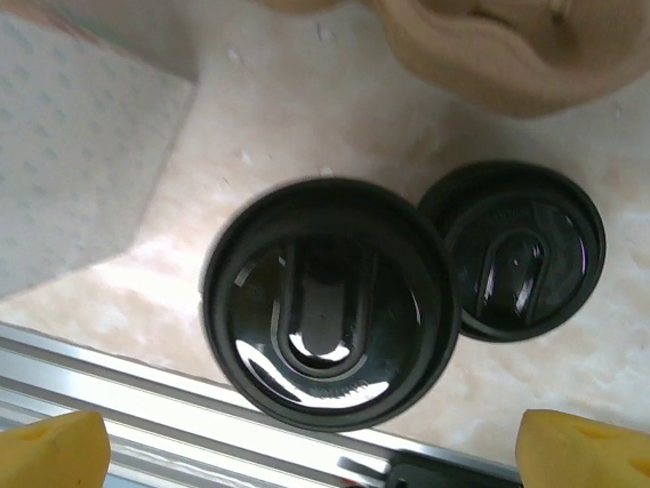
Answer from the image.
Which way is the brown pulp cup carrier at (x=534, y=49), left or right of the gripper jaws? Right
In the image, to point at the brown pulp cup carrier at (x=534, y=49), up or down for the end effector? Up
